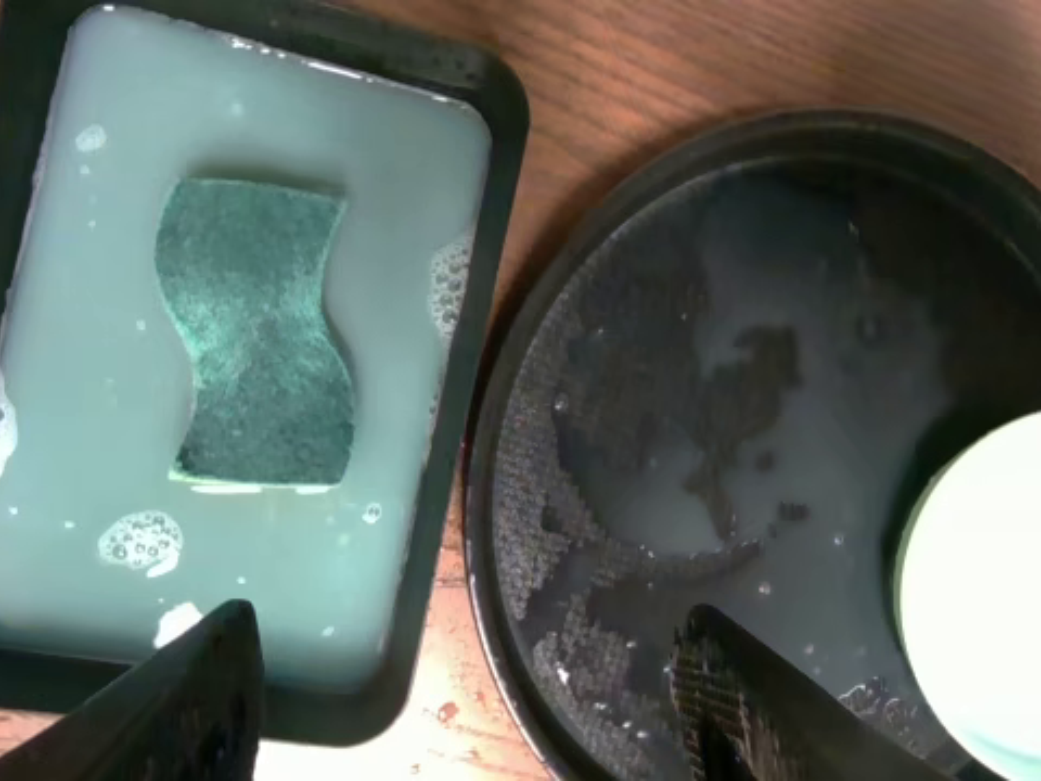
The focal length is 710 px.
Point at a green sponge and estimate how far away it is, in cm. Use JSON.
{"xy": [243, 237], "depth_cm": 27.2}
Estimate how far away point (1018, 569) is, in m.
0.345
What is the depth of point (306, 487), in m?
0.281
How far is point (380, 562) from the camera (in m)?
0.300
